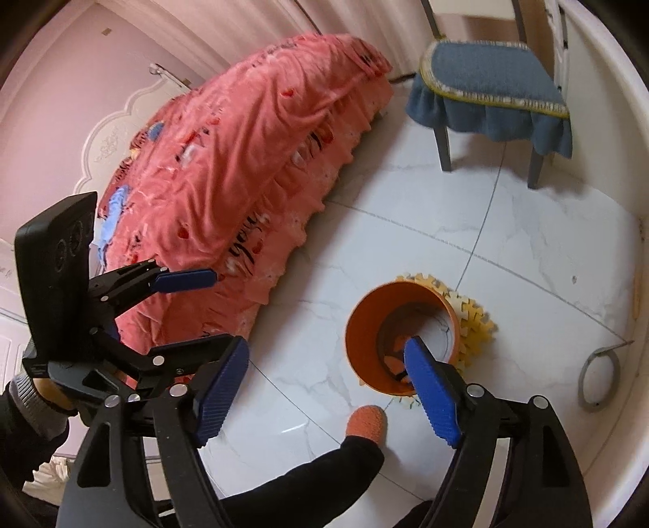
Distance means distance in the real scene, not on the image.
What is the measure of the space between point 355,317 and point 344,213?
0.591 m

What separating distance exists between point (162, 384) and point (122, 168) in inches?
102.73

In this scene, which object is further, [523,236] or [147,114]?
[147,114]

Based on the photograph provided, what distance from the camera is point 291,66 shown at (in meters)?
0.645

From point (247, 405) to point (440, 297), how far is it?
92.9 cm

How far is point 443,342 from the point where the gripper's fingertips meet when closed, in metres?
0.569

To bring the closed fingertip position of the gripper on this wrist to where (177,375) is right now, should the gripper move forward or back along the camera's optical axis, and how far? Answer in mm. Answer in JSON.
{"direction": "back", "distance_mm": 22}

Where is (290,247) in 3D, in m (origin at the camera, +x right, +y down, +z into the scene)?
(-0.127, -0.103, 0.942)

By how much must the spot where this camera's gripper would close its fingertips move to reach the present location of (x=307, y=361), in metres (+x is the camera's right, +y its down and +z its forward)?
(-0.062, 0.281, 0.753)

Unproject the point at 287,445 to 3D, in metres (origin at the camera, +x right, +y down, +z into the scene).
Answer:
(-0.143, 0.668, 0.811)

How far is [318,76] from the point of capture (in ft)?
2.144

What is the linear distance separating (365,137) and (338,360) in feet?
3.265

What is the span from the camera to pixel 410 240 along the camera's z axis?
2.718 ft

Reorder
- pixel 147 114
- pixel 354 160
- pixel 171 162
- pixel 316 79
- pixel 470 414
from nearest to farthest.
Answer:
1. pixel 470 414
2. pixel 316 79
3. pixel 171 162
4. pixel 354 160
5. pixel 147 114

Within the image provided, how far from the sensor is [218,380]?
0.281 feet

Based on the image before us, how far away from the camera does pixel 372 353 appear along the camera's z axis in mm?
625

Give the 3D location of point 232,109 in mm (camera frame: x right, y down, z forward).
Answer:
(-299, -540, 650)

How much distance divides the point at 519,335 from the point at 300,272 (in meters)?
0.830

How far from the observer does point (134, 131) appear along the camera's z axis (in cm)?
164.2

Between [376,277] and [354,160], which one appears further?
[354,160]

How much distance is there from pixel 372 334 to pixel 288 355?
0.425m

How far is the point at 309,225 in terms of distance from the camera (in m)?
1.056

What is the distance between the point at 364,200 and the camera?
96.5 centimetres

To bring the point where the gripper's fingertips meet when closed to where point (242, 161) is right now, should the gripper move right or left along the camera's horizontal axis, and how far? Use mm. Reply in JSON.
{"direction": "left", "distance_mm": 234}

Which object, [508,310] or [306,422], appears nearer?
[508,310]

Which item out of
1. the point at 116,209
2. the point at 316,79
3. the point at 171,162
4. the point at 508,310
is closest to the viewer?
the point at 508,310

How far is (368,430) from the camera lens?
2.089ft
